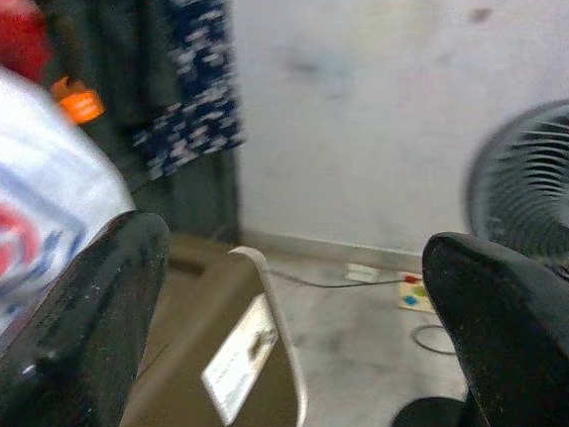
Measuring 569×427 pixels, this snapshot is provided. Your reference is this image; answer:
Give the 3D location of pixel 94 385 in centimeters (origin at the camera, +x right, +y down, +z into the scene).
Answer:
(-2.9, 2.7, 6.2)

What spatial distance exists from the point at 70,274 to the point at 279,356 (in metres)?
0.347

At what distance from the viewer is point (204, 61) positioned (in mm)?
1049

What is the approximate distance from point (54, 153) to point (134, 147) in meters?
0.642

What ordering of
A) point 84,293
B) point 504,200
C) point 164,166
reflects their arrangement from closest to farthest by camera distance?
point 84,293, point 504,200, point 164,166

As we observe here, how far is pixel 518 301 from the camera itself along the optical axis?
0.070 metres

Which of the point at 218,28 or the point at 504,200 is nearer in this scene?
the point at 504,200

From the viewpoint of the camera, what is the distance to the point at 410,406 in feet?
3.238

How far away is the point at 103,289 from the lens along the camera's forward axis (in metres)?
0.065

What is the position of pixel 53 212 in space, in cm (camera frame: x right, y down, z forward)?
(-17.3, -0.1, 30.2)

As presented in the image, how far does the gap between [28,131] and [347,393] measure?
958 millimetres

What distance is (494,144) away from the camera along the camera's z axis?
538 millimetres

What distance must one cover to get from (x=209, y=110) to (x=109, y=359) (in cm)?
108.7

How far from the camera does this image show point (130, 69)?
821mm

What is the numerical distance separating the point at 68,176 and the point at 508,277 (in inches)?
13.18

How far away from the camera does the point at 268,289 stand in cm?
38.8

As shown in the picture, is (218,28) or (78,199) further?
(218,28)

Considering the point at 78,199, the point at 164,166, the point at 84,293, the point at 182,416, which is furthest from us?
the point at 164,166

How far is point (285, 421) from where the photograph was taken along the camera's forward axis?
0.396 meters

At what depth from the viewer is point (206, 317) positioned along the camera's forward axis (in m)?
0.307

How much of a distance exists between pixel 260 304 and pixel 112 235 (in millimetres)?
301

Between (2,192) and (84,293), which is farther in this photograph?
(2,192)

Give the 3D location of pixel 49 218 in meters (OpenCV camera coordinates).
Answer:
(-0.173, 0.004, 0.297)
